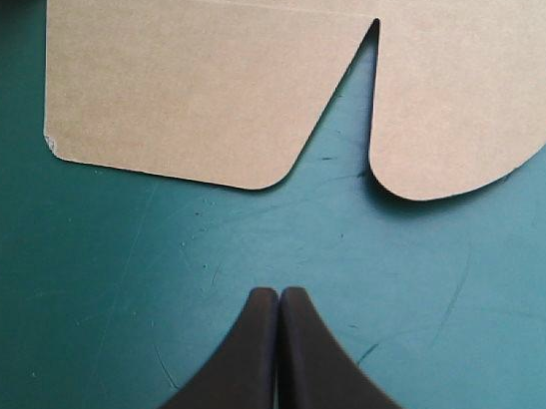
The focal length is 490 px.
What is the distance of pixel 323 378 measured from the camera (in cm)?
8.0

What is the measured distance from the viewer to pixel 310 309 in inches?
4.18

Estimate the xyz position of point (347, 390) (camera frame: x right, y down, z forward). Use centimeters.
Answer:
(1.1, 2.9, 7.7)

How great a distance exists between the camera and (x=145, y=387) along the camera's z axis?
0.196m

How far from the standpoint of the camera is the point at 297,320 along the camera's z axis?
0.100 meters

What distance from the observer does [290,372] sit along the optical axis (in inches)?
3.39

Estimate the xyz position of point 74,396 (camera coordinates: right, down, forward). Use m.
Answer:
(-0.078, 0.075, 0.196)

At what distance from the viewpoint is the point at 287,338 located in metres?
0.095

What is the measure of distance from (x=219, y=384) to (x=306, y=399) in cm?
1.4

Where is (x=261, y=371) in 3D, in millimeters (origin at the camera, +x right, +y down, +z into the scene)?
(-2, 27, 82)

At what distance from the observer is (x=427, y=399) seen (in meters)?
0.188

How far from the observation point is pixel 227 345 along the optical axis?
91mm

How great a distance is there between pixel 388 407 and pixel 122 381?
0.497ft

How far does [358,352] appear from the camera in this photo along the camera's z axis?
0.635 feet
